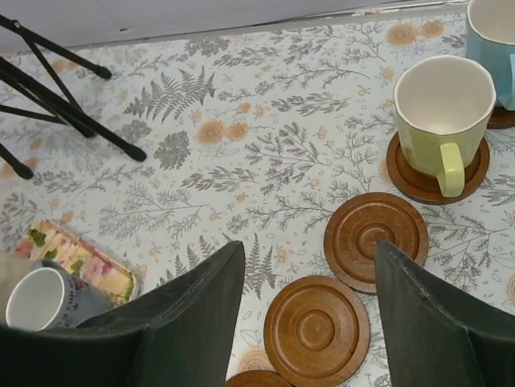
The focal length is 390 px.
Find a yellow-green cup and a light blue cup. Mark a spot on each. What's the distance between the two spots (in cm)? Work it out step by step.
Yellow-green cup: at (444, 117), depth ≈ 36.6 cm
Light blue cup: at (514, 27), depth ≈ 36.3 cm
Offset in the image plane ≈ 10.8 cm
Depth offset = 36.6 − 36.3 = 0.3 cm
Total distance = √(offset in the image plane² + depth offset²) = √(10.8² + 0.3²) = 10.8 cm
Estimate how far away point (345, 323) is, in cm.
38.4
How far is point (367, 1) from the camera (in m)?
0.57
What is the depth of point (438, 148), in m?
0.33
